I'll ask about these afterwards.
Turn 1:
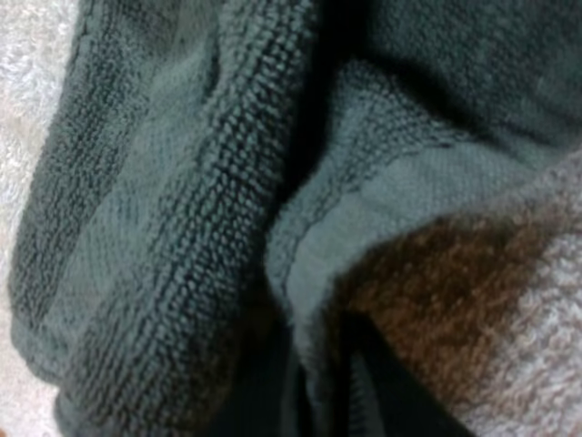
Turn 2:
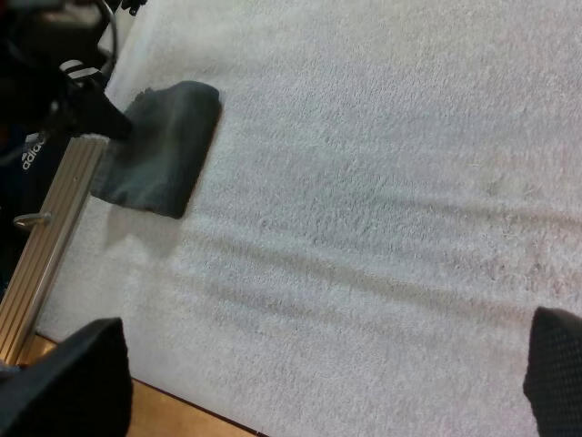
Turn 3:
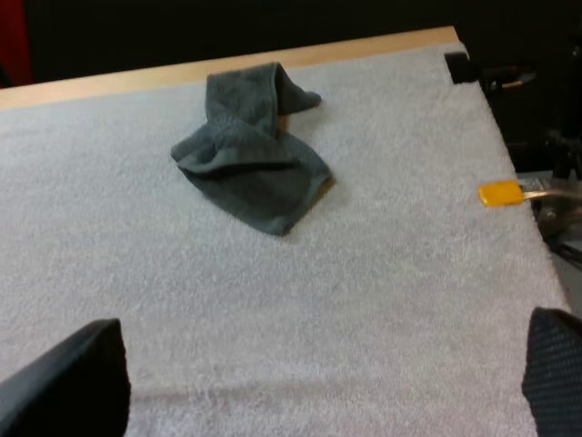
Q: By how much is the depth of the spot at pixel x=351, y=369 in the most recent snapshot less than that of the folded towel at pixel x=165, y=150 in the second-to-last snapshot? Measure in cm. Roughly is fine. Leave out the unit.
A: 21
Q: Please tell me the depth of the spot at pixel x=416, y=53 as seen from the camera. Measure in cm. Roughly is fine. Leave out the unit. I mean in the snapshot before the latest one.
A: 46
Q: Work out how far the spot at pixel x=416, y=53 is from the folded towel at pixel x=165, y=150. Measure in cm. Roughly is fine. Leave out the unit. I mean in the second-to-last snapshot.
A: 27
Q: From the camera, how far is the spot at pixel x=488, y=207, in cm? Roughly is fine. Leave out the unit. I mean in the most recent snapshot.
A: 45
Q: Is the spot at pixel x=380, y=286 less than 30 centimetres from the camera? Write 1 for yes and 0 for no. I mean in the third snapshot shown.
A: 0
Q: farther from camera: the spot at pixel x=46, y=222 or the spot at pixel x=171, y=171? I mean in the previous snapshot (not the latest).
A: spot at pixel x=46, y=222
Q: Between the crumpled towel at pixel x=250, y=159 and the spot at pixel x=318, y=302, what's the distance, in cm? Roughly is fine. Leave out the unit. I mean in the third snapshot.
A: 17
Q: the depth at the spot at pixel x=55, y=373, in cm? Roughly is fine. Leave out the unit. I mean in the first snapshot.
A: 16
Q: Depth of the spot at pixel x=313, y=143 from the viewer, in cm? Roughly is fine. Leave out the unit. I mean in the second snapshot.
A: 50
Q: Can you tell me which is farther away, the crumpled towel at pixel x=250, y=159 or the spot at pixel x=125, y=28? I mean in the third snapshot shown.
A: spot at pixel x=125, y=28
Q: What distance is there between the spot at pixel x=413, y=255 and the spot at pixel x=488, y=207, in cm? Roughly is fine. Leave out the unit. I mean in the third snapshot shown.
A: 8
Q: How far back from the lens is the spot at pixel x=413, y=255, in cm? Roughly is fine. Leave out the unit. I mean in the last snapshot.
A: 43
